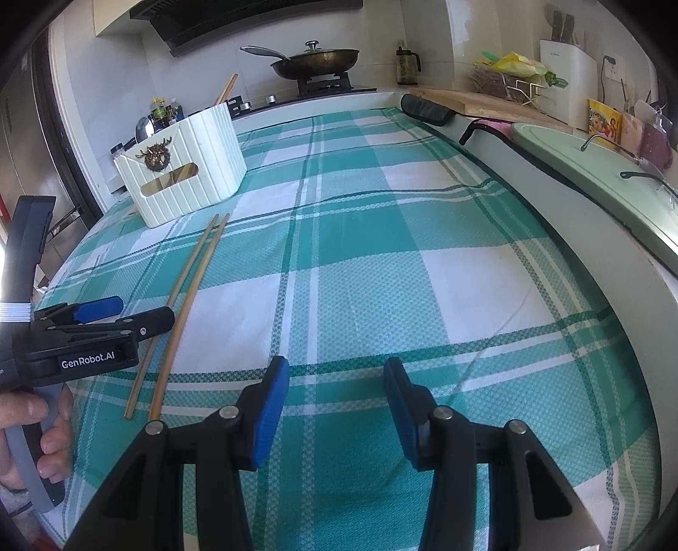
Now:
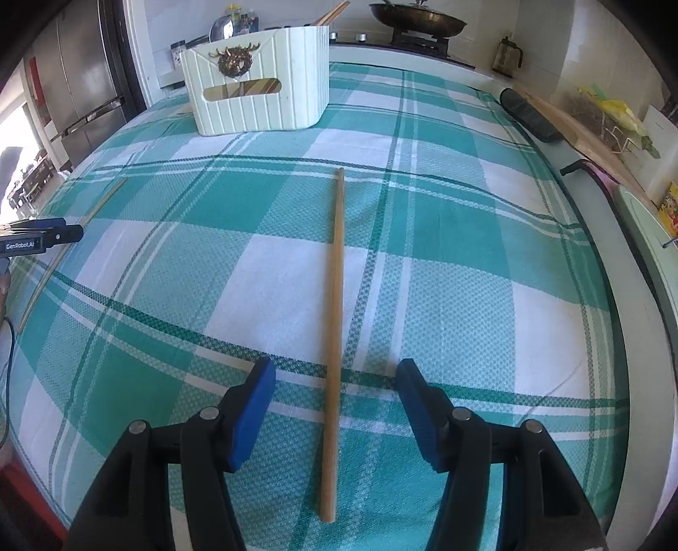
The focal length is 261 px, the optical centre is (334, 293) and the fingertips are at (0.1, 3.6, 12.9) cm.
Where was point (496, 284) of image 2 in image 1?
[402, 258]
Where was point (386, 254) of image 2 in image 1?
[296, 271]
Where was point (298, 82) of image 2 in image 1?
[210, 161]
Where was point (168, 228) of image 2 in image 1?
[133, 306]
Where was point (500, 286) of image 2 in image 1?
[406, 259]
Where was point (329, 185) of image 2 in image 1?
[248, 236]
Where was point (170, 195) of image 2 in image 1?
[132, 281]
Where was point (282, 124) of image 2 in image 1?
[209, 200]
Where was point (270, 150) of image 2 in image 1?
[203, 224]
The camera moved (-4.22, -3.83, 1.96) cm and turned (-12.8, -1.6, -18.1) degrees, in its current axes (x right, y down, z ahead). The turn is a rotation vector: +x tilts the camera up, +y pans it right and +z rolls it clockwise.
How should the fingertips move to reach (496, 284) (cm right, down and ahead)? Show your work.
In image 1: (402, 258)
Lens distortion: too large to triangulate
Depth by eye ≈ 14.7 cm
Right of the camera ≈ 10.6 cm
Down from the camera ≈ -0.6 cm
Offset = (right, down, depth) - fingertips = (10.6, -0.6, 14.7) - (0.1, 3.6, 12.9) = (10.5, -4.2, 1.8) cm
Between the fingers? no
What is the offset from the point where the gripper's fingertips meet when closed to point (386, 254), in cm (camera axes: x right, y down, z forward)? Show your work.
In image 1: (296, 271)
Lens distortion: small
Without the rotation = (296, 271) rotated by (12.8, 1.6, 18.1) degrees = (320, 201)
Parallax in x = 320 - 386 = -66 px
Pixels from centre = 320 - 334 = -14 px
Depth = (focal length × move right - pixels from centre × move ahead) / parallax = (261 × (-4.22) - (-14) × 1.96) / (-66) = (-1101.42 - (-27.44)) / (-66) = -1073.98 / (-66) = 16.3 cm
Right of the camera = (x - centre x) × depth / focal length = (386 - 334) × 16.3 / 261 = 3.2 cm
Down from the camera = (y - centre y) × depth / focal length = (254 - 293) × 16.3 / 261 = -2.4 cm
Offset = (right, down, depth) - fingertips = (3.2, -2.4, 16.3) - (0.1, 3.6, 12.9) = (3.1, -6.0, 3.4) cm
Between the fingers? no
